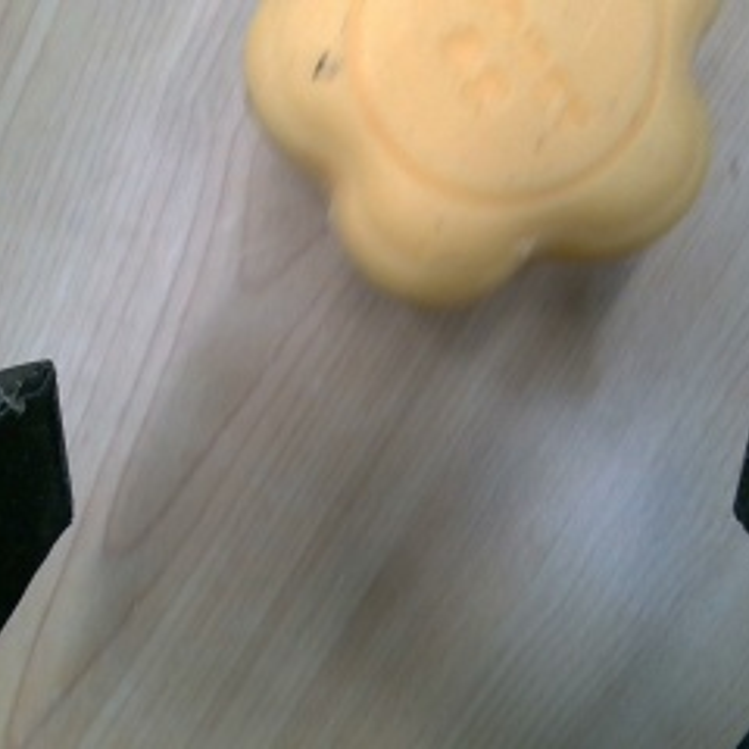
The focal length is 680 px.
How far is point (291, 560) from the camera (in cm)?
13.1
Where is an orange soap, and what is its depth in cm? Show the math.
Position in the image: (482, 126)
Edge pixels: (285, 152), (709, 152)
Size in pixels = 709 - 285 = 424 px
Actual size ≈ 5.5 cm
Depth = focal length * actual size / size in pixels = 680 * 5.5 / 424 = 8.8 cm
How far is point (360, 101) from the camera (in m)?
0.08
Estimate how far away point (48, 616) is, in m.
0.14
